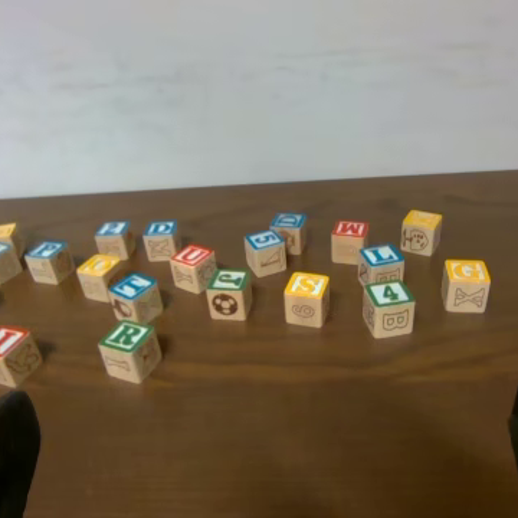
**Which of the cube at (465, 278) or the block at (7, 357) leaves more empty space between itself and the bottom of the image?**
the cube

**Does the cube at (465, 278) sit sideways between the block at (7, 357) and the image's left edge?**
no

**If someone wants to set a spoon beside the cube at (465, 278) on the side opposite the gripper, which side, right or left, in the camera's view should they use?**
right

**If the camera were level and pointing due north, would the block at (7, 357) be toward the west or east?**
west

